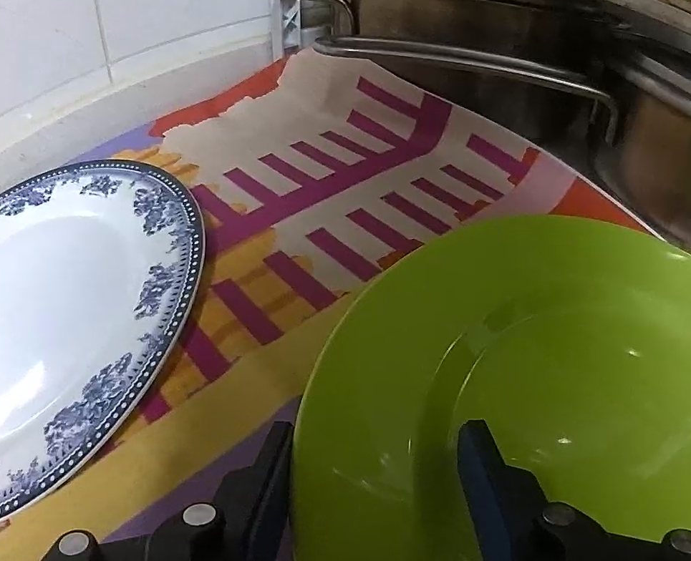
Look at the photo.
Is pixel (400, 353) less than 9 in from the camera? Yes
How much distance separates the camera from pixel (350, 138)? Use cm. 26.5 cm
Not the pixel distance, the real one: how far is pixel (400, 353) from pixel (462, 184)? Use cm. 13.0 cm
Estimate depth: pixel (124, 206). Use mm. 206 mm
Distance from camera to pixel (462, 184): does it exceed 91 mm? Yes
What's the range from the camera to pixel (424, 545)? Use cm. 9.3 cm
